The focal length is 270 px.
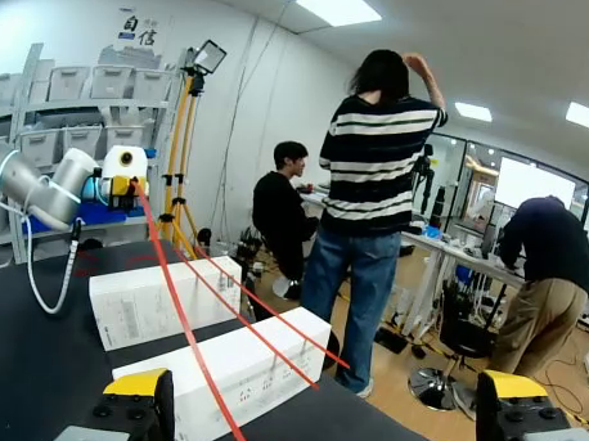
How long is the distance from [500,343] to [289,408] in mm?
1168

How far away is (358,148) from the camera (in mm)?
961

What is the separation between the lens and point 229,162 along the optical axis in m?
2.73

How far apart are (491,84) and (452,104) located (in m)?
1.37

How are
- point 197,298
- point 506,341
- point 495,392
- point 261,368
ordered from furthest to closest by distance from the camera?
point 506,341 → point 197,298 → point 261,368 → point 495,392

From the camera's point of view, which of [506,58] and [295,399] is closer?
[295,399]

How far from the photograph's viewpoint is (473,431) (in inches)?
33.40

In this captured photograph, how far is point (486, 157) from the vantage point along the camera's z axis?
4.35 m

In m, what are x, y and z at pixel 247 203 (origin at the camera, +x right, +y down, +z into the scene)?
(-0.532, -0.195, 3.046)

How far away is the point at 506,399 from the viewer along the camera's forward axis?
52 millimetres

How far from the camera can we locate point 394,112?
0.87m

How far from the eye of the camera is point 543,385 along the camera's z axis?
1076 mm

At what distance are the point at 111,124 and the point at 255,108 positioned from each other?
5.414 ft

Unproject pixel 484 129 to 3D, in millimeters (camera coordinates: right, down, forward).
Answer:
(3487, -1894, 4029)

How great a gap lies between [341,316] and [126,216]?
1778 mm

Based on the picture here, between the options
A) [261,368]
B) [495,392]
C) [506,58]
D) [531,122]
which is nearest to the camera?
[495,392]

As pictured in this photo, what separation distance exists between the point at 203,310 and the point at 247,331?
175 millimetres

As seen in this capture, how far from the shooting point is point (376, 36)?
2.43m

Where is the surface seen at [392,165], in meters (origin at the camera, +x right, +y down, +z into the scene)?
(0.352, -0.210, 0.932)

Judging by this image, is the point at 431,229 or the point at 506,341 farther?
the point at 431,229

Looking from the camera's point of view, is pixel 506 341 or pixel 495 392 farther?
pixel 506 341

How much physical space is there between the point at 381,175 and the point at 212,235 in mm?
2226

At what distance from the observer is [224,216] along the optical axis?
285.8cm
